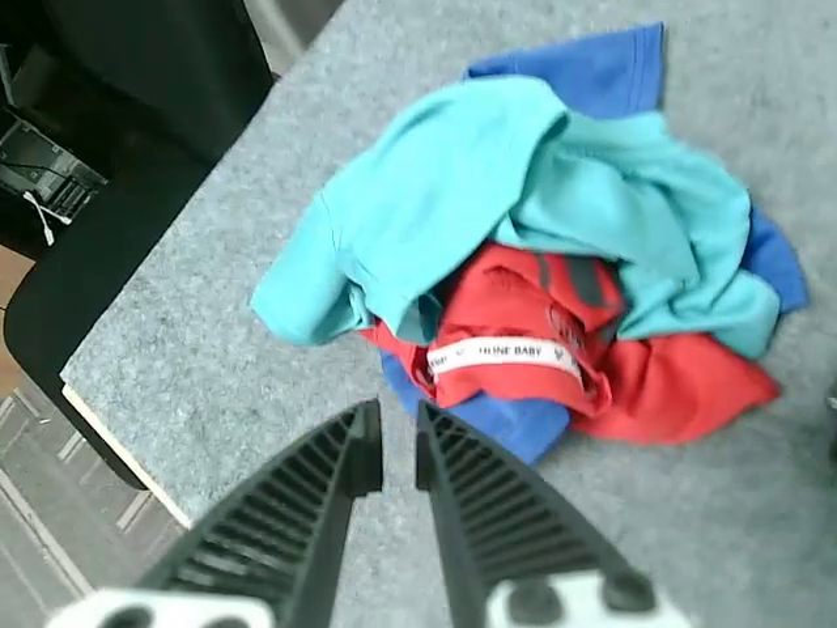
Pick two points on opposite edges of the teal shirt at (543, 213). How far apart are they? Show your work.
True size ≈ 22.3 cm
Edges: (309, 207), (748, 219)
Apparent size = √((748 - 309)² + (219 - 207)²) = 439 px
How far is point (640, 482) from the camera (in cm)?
29.6
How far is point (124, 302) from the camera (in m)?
0.437
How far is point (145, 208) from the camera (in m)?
0.862
